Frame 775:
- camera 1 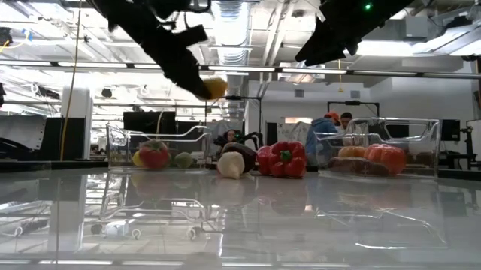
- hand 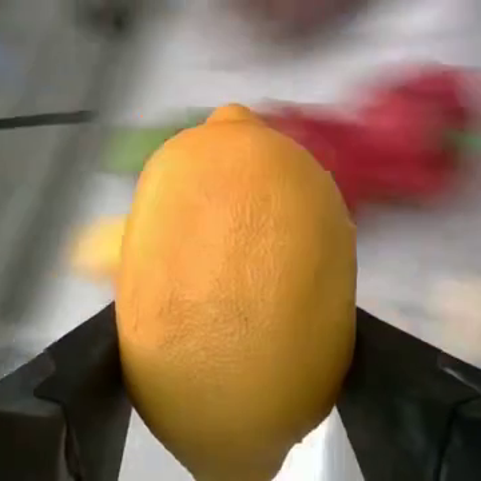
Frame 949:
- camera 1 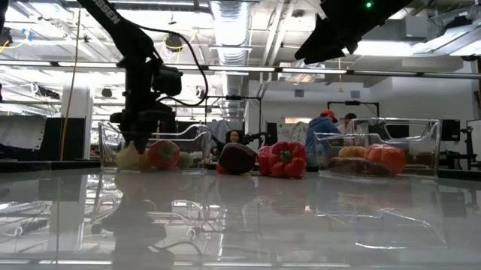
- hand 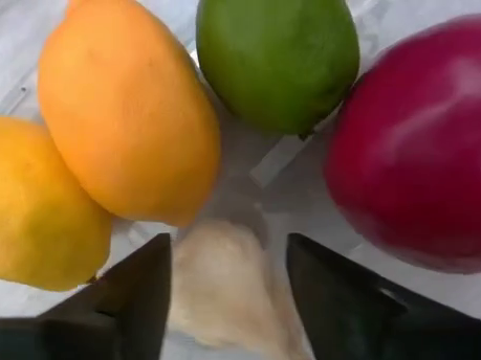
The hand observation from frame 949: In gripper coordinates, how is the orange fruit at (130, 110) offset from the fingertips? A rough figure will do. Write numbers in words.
left three centimetres; up five centimetres; back one centimetre
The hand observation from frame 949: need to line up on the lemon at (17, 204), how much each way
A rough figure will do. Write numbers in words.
left six centimetres; up two centimetres
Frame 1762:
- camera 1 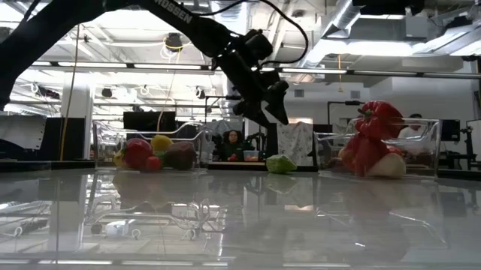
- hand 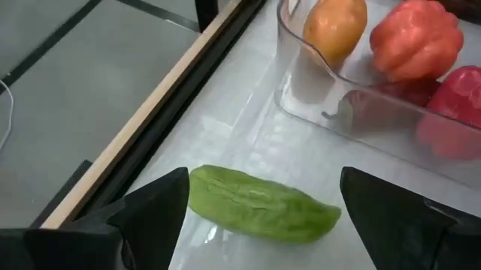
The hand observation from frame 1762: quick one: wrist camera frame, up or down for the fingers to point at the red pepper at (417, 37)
up
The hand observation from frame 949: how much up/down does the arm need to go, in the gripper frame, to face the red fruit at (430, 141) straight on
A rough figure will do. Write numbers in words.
up four centimetres
